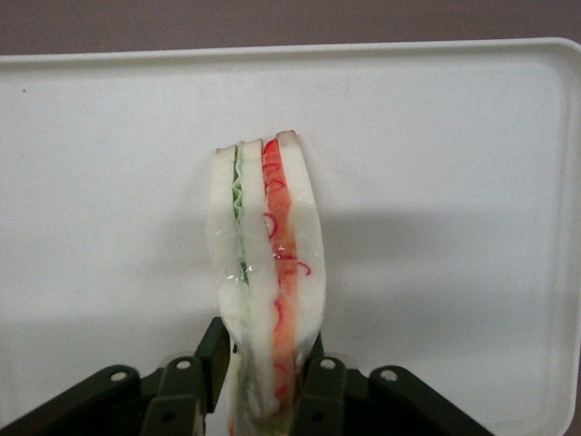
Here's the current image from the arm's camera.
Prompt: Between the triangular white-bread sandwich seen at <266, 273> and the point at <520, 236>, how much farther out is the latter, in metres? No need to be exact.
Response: 0.08

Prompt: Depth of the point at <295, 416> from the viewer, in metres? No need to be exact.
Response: 0.09

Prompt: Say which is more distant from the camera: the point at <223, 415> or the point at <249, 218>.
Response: point at <223, 415>

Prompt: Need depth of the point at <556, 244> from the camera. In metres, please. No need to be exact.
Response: 0.22

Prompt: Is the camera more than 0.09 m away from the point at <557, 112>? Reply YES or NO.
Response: YES.

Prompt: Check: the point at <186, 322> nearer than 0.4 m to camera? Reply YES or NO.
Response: YES.

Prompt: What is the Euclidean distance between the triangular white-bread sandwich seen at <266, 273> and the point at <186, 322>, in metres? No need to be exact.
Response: 0.11

